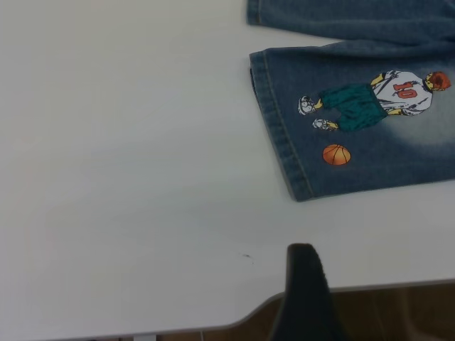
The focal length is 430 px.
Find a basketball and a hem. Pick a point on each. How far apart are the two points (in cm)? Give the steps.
Basketball: pixel (335, 154), depth ~ 39.8 cm
Hem: pixel (299, 185), depth ~ 38.6 cm
Gap across the image ~ 4.4 cm
Depth gap = 39.8 - 38.6 = 1.2 cm
Distance = sqrt(gap across the image**2 + depth gap**2) = sqrt(4.4**2 + 1.2**2) = 4.6 cm
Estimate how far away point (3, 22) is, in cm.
55.0
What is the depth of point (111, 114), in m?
0.454
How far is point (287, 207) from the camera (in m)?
0.378
